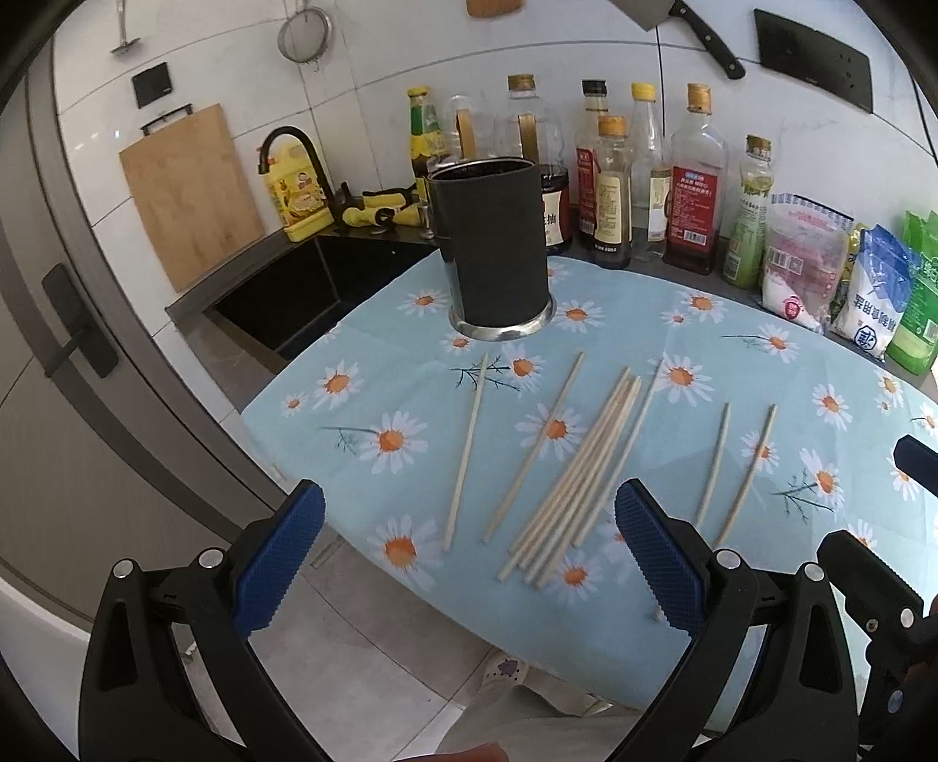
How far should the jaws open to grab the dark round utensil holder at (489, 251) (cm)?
10.0 centimetres.
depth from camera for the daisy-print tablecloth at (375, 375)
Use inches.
14.0 inches.
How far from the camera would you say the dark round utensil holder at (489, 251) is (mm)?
307 millimetres.
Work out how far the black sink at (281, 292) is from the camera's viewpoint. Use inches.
28.8 inches.
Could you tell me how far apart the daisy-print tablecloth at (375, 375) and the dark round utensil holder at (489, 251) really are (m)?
0.164 metres.
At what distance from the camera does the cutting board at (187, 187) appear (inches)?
19.6 inches.
